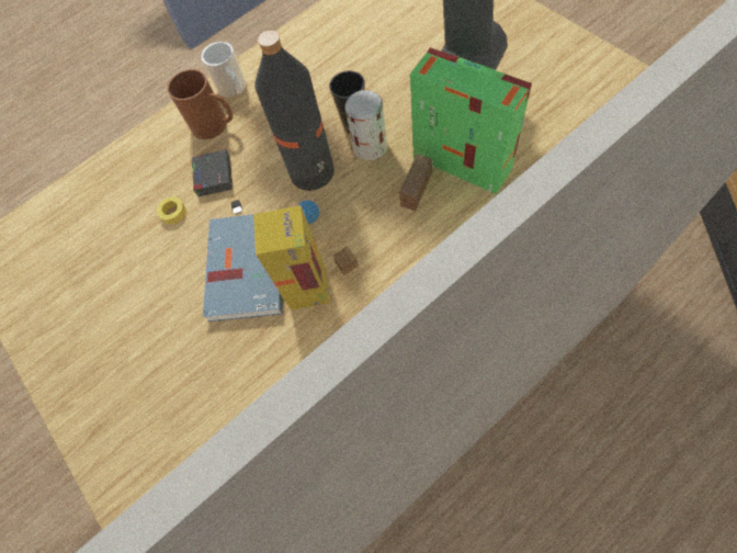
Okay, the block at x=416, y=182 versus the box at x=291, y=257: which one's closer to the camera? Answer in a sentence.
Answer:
Out of the block at x=416, y=182 and the box at x=291, y=257, closest to the camera is the box.
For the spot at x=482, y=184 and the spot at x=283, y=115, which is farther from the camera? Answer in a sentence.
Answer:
Of the two, the spot at x=482, y=184 and the spot at x=283, y=115, the farther is the spot at x=482, y=184.
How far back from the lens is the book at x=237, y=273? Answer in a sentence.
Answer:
As far as I can tell, the book at x=237, y=273 is 0.910 m from the camera.
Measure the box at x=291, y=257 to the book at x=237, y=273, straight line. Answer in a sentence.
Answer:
In the real scene, the box at x=291, y=257 and the book at x=237, y=273 are separated by 0.214 m, point to point.
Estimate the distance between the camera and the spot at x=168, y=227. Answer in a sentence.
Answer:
The spot at x=168, y=227 appears at a camera distance of 0.995 m.
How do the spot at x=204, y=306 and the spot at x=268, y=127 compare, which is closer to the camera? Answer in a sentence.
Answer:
Of the spot at x=204, y=306 and the spot at x=268, y=127, the lower depth value goes to the spot at x=204, y=306.
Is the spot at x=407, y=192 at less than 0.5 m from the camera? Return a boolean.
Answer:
false
